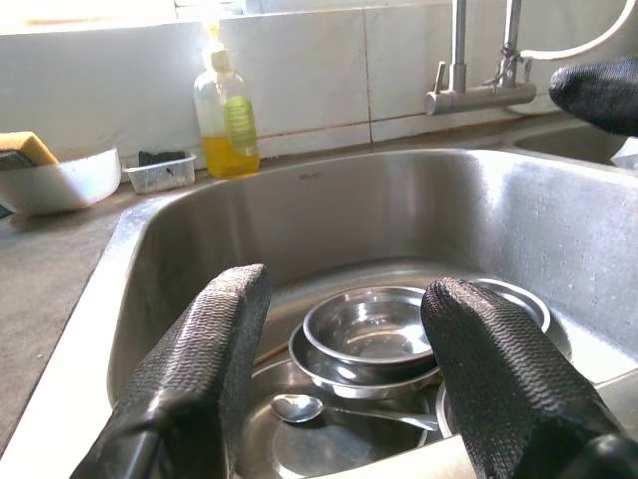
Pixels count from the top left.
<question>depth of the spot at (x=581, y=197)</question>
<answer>around 41.5 centimetres</answer>
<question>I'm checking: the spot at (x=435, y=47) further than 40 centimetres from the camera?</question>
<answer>yes</answer>
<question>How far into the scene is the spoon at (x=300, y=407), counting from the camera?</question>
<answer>around 38.0 centimetres</answer>
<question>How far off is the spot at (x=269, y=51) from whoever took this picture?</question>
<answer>around 54.9 centimetres</answer>
